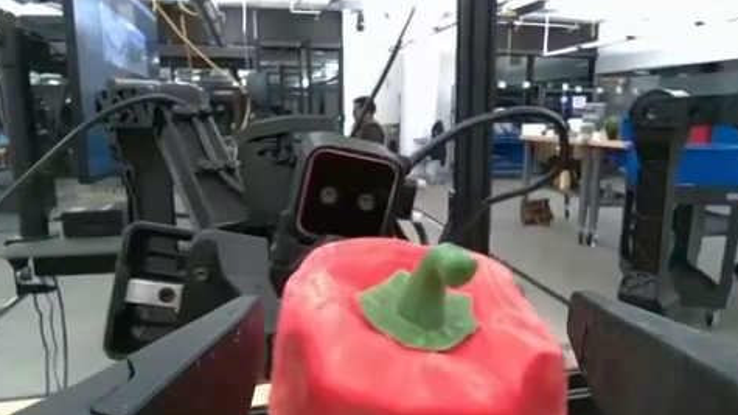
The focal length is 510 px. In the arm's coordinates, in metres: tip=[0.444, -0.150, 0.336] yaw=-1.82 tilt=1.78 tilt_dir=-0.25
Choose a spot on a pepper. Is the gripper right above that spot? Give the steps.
Pepper: at (414, 369)
Where the gripper would land: (414, 308)
Gap right in the picture ~ -0.002 m
Gap up in the picture ~ -0.017 m
Picture right, in the arm's axes = (cos(yaw), sin(yaw)) = (cos(-1.82), sin(-1.82)) = (-0.247, -0.969)
Picture up, in the arm's axes = (-sin(yaw), cos(yaw)) = (0.969, -0.247)
Move = gap right * picture right + gap up * picture up = -0.002 * (-0.247, -0.969) + (-0.017) * (0.969, -0.247) = (-0.016, 0.006) m
Target = tip + move = (0.444, -0.150) + (-0.016, 0.006) = (0.428, -0.144) m
Distance to move = sqrt((-0.016)**2 + 0.006**2) = 0.017 m
Lined up (within 0.02 m)? 0.017 < 0.02, so yes
